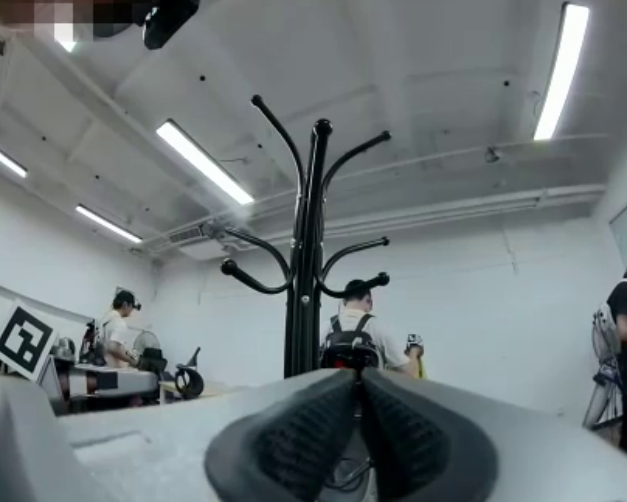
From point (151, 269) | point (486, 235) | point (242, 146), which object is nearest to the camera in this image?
point (486, 235)

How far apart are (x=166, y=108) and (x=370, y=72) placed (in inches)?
97.57

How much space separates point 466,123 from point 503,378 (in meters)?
3.149

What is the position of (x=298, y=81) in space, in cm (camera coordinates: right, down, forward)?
(-22.7, -186.3, 230.5)

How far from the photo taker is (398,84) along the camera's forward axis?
218.2 cm

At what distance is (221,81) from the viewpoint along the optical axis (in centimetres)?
229.3

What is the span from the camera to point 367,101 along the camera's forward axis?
2.447 meters

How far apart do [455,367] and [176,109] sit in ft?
14.827

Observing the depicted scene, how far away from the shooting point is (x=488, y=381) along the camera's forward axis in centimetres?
189.2

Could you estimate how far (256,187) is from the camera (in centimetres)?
376.8

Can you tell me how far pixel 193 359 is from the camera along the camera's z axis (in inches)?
127.36

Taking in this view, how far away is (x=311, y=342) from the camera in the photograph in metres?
0.341

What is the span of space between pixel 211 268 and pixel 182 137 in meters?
3.133

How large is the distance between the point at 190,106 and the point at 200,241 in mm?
2183

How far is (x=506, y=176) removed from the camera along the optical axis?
2359 millimetres

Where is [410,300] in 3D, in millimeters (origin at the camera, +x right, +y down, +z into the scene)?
(1180, 621, 2682)

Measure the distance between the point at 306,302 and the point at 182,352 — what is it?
16.410 feet

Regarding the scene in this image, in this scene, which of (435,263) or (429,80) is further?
(435,263)

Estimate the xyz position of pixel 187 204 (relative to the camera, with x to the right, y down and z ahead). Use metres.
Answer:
(-2.219, -0.797, 3.954)

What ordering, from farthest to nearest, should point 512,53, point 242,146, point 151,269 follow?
1. point 151,269
2. point 242,146
3. point 512,53

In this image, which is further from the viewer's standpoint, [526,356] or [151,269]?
[151,269]

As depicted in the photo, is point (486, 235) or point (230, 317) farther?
point (230, 317)

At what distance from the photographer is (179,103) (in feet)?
8.218
